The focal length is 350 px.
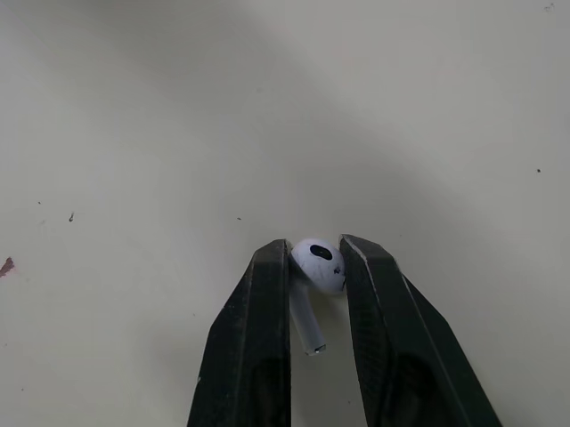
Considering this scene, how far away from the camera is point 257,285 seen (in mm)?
73

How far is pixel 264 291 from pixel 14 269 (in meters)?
0.10

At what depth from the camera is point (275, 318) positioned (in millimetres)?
65

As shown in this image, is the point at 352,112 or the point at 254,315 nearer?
the point at 254,315

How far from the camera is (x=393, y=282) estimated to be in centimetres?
7.1

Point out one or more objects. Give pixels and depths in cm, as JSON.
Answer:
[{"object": "white earbud", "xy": [319, 263], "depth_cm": 9.1}]

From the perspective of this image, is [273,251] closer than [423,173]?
Yes

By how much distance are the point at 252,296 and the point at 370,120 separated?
0.273 feet

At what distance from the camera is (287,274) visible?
7.6cm

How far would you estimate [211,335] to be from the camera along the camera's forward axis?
0.217 feet

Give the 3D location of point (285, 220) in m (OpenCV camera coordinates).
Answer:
(0.000, 0.002, 0.115)

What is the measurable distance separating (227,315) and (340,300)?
4.6cm

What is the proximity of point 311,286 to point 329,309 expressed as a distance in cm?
1.7

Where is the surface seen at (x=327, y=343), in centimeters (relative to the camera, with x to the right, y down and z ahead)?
(1.2, 3.8, 10.3)

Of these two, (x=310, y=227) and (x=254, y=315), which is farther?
(x=310, y=227)

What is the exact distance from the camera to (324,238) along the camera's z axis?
11.3cm

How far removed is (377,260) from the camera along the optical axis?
77 mm

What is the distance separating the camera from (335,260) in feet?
0.30
